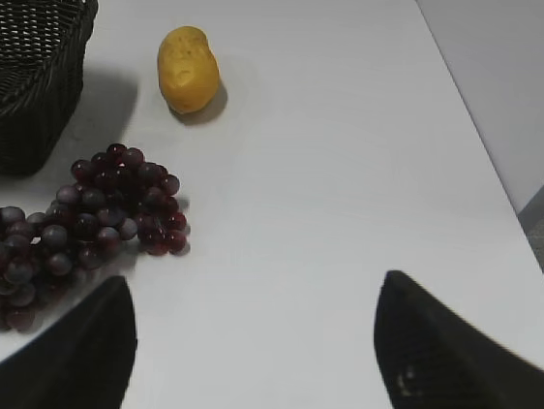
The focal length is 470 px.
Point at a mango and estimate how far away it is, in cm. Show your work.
Location: (187, 69)
Edges: (181, 26), (194, 112)
Size in pixels = sqrt((194 - 181)**2 + (112 - 26)**2) = 87 px
Real size ~ 8.7 cm
Distance from the camera = focal length * real size / size in pixels = 470 * 8.7 / 87 = 47.0 cm
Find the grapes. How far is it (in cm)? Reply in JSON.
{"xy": [68, 228], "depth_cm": 31.1}
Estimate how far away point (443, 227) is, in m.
0.395
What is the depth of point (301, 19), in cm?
57.1
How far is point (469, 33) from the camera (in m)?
0.507
